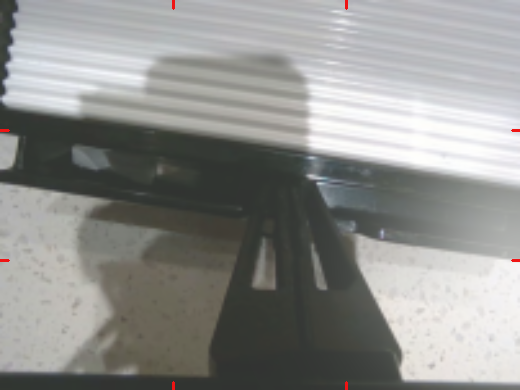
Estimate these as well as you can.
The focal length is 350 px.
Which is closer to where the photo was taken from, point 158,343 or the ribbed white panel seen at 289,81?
the ribbed white panel seen at 289,81

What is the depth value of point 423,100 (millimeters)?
109 millimetres

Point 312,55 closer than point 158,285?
yes

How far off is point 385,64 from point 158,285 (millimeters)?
141 millimetres

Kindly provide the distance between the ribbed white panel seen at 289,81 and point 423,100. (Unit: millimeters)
42 millimetres

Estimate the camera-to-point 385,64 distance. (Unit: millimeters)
108 millimetres

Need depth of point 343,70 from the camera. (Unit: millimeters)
107 millimetres

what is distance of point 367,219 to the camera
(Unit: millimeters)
126 millimetres

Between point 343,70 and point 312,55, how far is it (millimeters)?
11 millimetres

